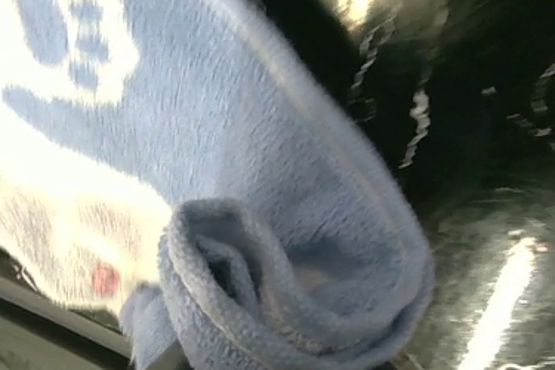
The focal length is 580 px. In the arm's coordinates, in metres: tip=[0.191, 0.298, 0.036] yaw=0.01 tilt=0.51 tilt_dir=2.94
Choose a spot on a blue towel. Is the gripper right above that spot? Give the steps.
Blue towel: pixel (51, 59)
Spot straight below the gripper: (318, 267)
Gap right in the picture ≈ -0.067 m
Gap up in the picture ≈ 0.055 m
Picture right, in the arm's axes = (cos(yaw), sin(yaw)) = (cos(0.01), sin(0.01)) = (1.000, 0.010)
Picture up, in the arm's axes = (-sin(yaw), cos(yaw)) = (-0.010, 1.000)
Move = gap right × picture right + gap up × picture up = -0.067 × (1.000, 0.010) + 0.055 × (-0.010, 1.000) = (-0.068, 0.054) m
Target = tip + move = (0.191, 0.298) + (-0.068, 0.054) = (0.123, 0.352) m
Length of the move = √((-0.068)² + 0.054²) = 0.087 m
Lined up (within 0.02 m)? 0.087 ≥ 0.02, so no
